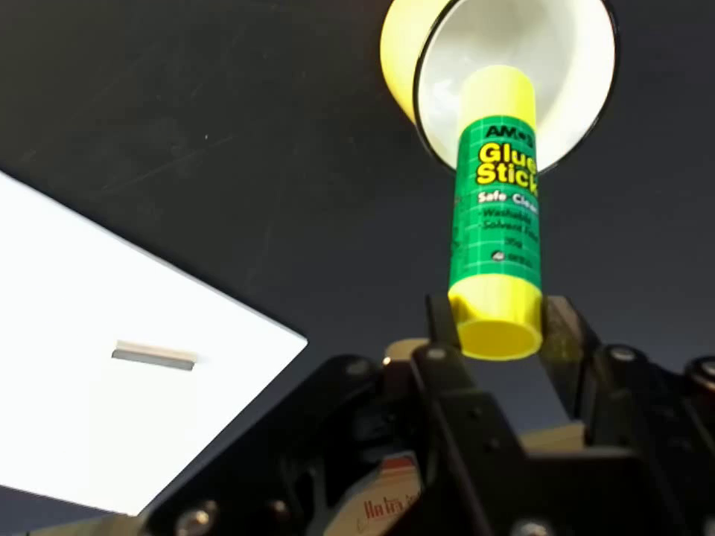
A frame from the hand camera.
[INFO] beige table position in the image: not found
